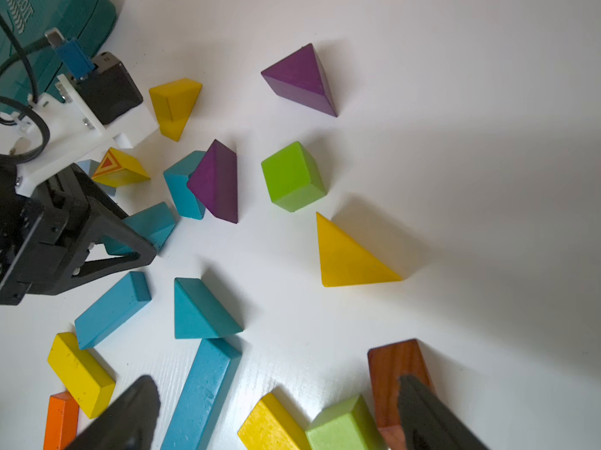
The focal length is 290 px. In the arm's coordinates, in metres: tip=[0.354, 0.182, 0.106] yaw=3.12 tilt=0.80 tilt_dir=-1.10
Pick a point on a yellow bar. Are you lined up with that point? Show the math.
Yellow bar: pixel (277, 441)
Going straight down, the gripper lands at: (342, 348)
Error right in the image ≈ -0.041 m
Error up in the image ≈ -0.052 m
Image right, in the arm's axes = (cos(yaw), sin(yaw)) = (cos(3.12), sin(3.12)) = (-1.000, 0.022)
Image up, in the arm's axes = (-sin(yaw), cos(yaw)) = (-0.022, -1.000)
Move = error right × image right + error up × image up = -0.041 × (-1.000, 0.022) + (-0.052) × (-0.022, -1.000) = (0.042, 0.051) m
Target = tip + move = (0.354, 0.182) + (0.042, 0.051) = (0.396, 0.233) m
Length of the move = √(0.042² + 0.051²) = 0.066 m
Lined up (within 0.02 m)? 0.066 ≥ 0.02, so no
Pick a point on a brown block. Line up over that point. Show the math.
Brown block: pixel (389, 379)
Going straight down, the gripper lands at: (342, 348)
Error right in the image ≈ 0.027 m
Error up in the image ≈ -0.010 m
Image right, in the arm's axes = (cos(yaw), sin(yaw)) = (cos(3.12), sin(3.12)) = (-1.000, 0.022)
Image up, in the arm's axes = (-sin(yaw), cos(yaw)) = (-0.022, -1.000)
Move = error right × image right + error up × image up = 0.027 × (-1.000, 0.022) + (-0.010) × (-0.022, -1.000) = (-0.027, 0.011) m
Target = tip + move = (0.354, 0.182) + (-0.027, 0.011) = (0.327, 0.193) m
Length of the move = √((-0.027)² + 0.011²) = 0.029 m
Already lined up (within 0.02 m)? 0.029 ≥ 0.02, so no
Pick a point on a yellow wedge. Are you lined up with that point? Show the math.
Yellow wedge: pixel (349, 253)
Going straight down, the gripper lands at: (342, 348)
Error right in the image ≈ 0.013 m
Error up in the image ≈ 0.052 m
Image right, in the arm's axes = (cos(yaw), sin(yaw)) = (cos(3.12), sin(3.12)) = (-1.000, 0.022)
Image up, in the arm's axes = (-sin(yaw), cos(yaw)) = (-0.022, -1.000)
Move = error right × image right + error up × image up = 0.013 × (-1.000, 0.022) + 0.052 × (-0.022, -1.000) = (-0.014, -0.052) m
Target = tip + move = (0.354, 0.182) + (-0.014, -0.052) = (0.340, 0.130) m
Length of the move = √((-0.014)² + (-0.052)²) = 0.054 m
Lined up (within 0.02 m)? 0.054 ≥ 0.02, so no
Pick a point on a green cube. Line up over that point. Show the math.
Green cube: pixel (292, 176)
Going straight down, the gripper lands at: (342, 348)
Error right in the image ≈ -0.020 m
Error up in the image ≈ 0.100 m
Image right, in the arm's axes = (cos(yaw), sin(yaw)) = (cos(3.12), sin(3.12)) = (-1.000, 0.022)
Image up, in the arm's axes = (-sin(yaw), cos(yaw)) = (-0.022, -1.000)
Move = error right × image right + error up × image up = -0.020 × (-1.000, 0.022) + 0.100 × (-0.022, -1.000) = (0.018, -0.100) m
Target = tip + move = (0.354, 0.182) + (0.018, -0.100) = (0.372, 0.082) m
Length of the move = √(0.018² + (-0.100)²) = 0.102 m
Already lined up (within 0.02 m)? 0.102 ≥ 0.02, so no
